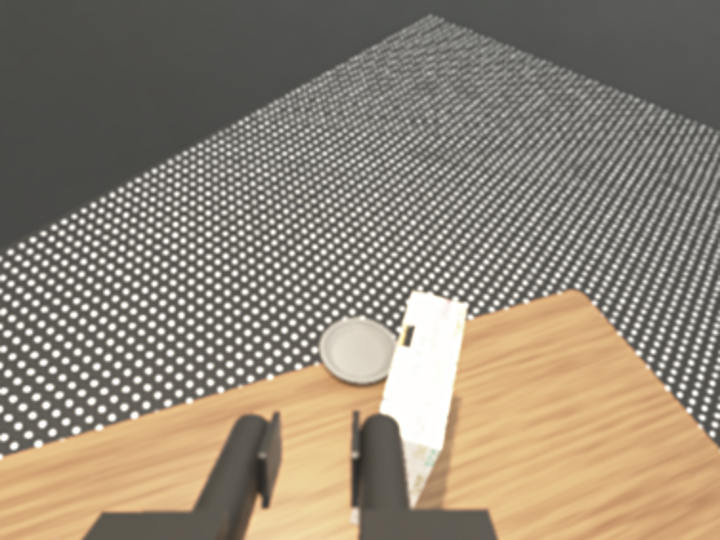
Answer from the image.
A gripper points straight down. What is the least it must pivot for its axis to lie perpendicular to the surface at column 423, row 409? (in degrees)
around 0 deg
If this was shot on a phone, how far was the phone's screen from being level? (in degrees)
around 45 deg
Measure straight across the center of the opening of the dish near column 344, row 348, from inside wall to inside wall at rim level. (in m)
around 0.062 metres
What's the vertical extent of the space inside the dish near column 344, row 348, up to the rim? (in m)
around 0.008 metres
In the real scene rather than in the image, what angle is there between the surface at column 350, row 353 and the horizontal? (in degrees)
around 0 deg
